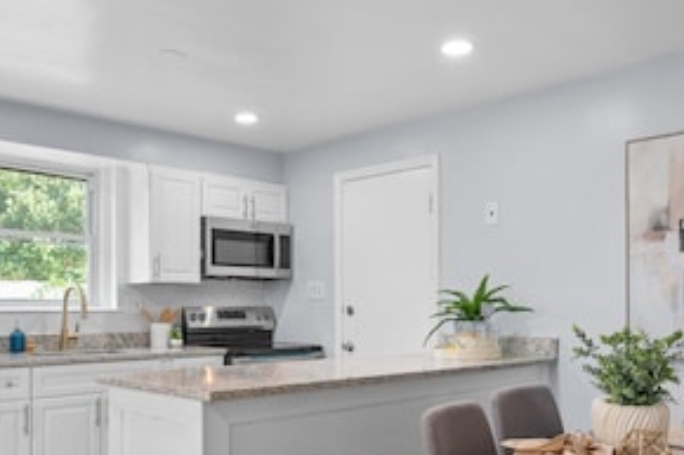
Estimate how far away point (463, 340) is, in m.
3.771
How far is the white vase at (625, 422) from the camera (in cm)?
210.0
